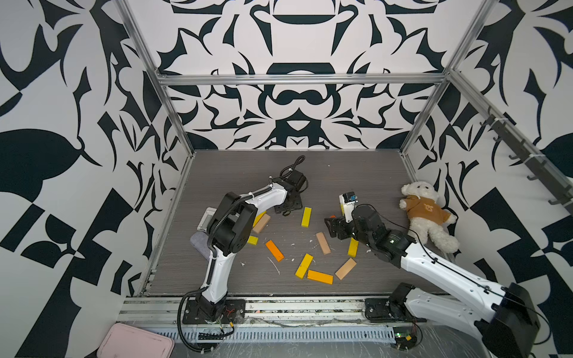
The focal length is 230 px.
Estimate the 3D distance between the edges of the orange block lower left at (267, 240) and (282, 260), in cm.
9.5
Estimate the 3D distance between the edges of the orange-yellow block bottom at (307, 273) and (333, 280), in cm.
9.3
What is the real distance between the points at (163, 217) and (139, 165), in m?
0.29
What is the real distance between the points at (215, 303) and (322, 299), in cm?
36.6
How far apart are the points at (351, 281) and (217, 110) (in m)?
0.93
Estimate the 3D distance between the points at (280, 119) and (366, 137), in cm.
47.4
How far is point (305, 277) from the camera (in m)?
0.82
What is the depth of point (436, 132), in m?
1.03
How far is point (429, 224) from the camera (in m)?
0.90
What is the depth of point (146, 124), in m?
0.91
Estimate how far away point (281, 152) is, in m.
1.25
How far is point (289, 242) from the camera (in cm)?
91.5
